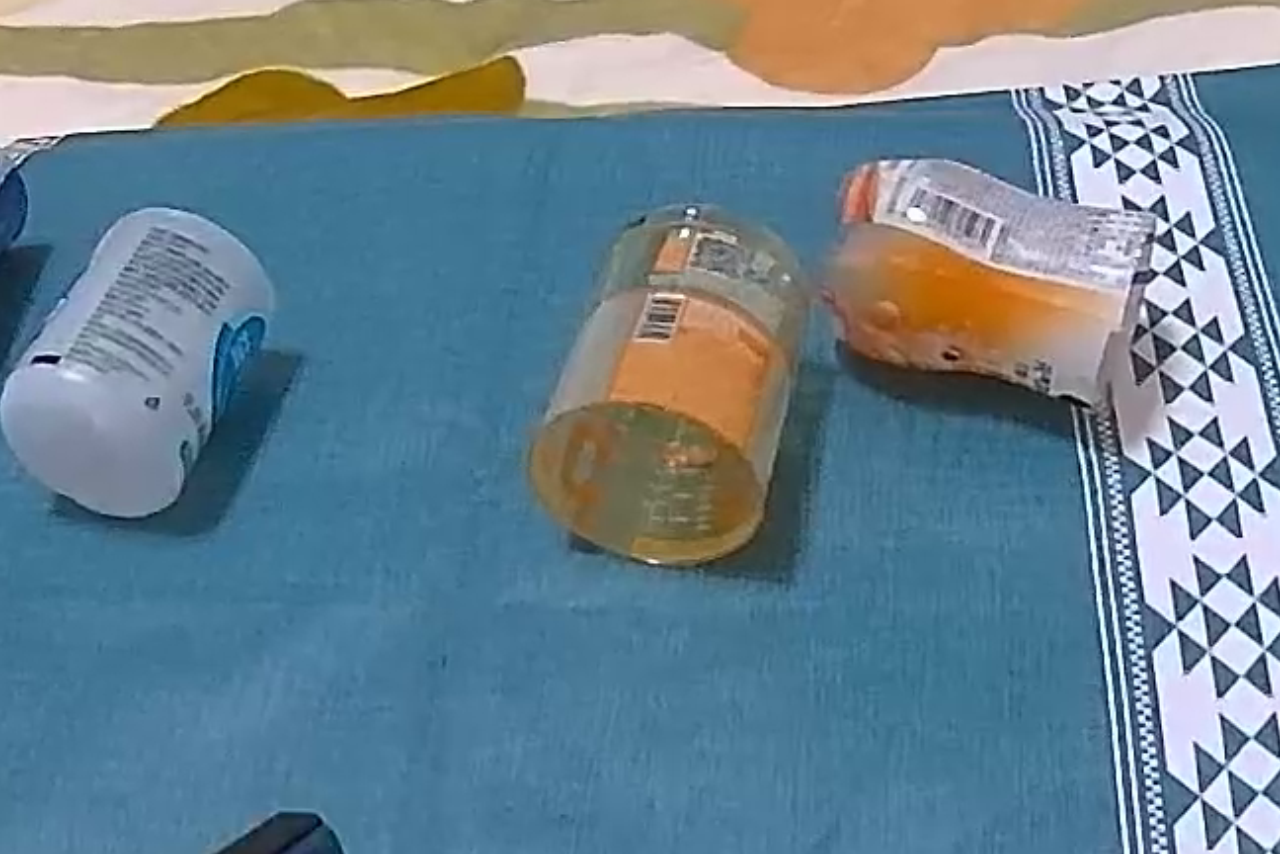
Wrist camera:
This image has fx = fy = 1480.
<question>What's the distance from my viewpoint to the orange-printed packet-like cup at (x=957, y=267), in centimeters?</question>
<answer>~38.6 cm.</answer>
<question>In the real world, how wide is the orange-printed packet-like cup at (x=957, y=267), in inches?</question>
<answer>~2.1 in.</answer>
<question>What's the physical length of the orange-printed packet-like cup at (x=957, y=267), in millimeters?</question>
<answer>~82 mm.</answer>
